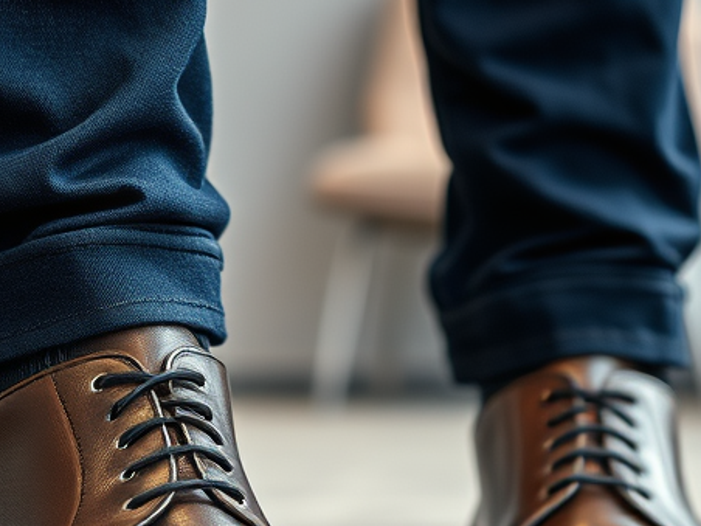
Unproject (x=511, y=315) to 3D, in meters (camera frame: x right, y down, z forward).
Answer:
(0.07, 0.02, 0.60)

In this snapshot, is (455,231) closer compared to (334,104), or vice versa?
(455,231)

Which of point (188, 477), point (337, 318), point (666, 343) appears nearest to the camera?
point (188, 477)

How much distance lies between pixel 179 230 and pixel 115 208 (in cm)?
2

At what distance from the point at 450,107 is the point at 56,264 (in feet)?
0.80

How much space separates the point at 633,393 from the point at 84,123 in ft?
0.79

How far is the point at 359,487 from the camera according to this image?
4.34ft

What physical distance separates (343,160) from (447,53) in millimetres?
1775

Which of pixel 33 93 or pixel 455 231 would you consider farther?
pixel 455 231

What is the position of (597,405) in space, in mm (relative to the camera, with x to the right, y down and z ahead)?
(95, 55, 562)

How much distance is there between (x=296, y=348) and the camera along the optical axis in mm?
3012

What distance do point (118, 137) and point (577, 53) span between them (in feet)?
0.80

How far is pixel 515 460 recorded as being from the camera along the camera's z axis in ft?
1.84

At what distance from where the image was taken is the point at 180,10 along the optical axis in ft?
1.61

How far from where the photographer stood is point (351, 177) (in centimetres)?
236

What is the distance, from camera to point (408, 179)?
2304 millimetres

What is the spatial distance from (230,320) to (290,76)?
0.52 metres

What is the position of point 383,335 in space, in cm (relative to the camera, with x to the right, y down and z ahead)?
(7, 15, 296)

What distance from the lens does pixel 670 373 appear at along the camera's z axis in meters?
0.62

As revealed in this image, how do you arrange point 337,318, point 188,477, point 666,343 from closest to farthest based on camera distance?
point 188,477 → point 666,343 → point 337,318

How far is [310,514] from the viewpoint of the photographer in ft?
3.71

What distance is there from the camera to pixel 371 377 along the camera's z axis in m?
2.98

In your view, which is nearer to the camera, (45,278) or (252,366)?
(45,278)
